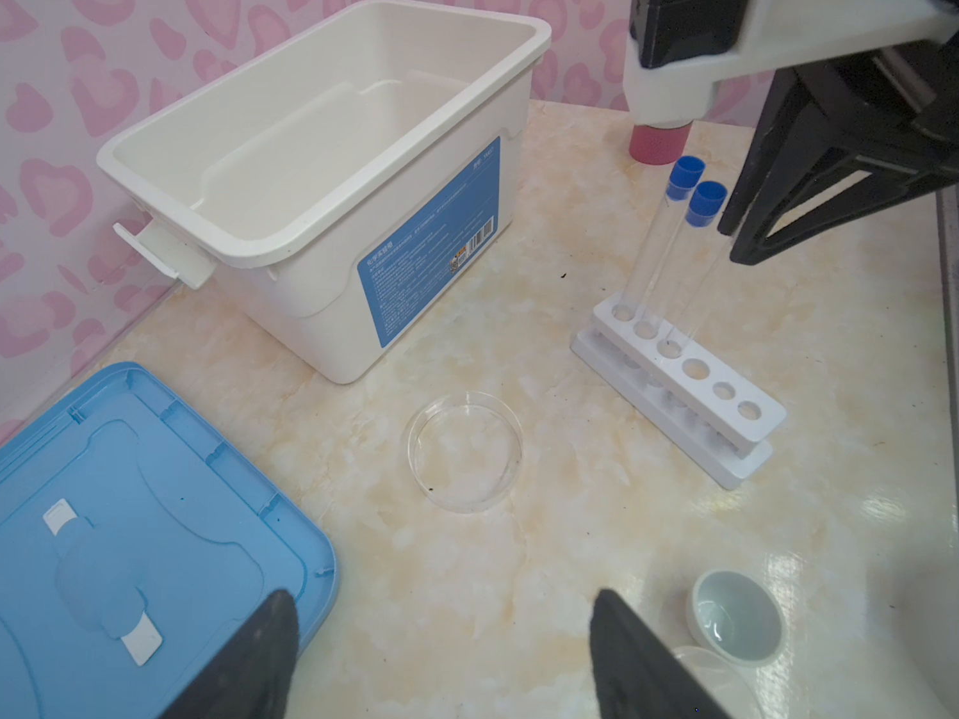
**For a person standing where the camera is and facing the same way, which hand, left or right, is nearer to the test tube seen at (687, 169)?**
Right

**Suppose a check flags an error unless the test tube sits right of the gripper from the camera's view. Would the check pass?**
Yes

